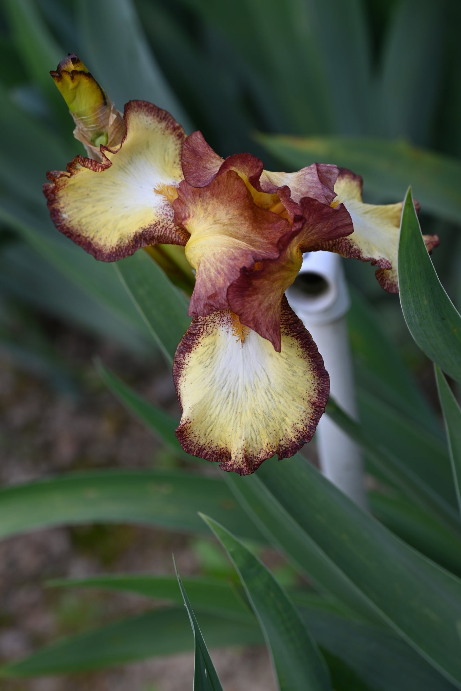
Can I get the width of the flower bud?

1.5 centimetres.

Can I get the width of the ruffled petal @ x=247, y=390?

5.3 centimetres.

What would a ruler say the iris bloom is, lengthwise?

15.6 centimetres.

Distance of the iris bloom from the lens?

29.8 centimetres.

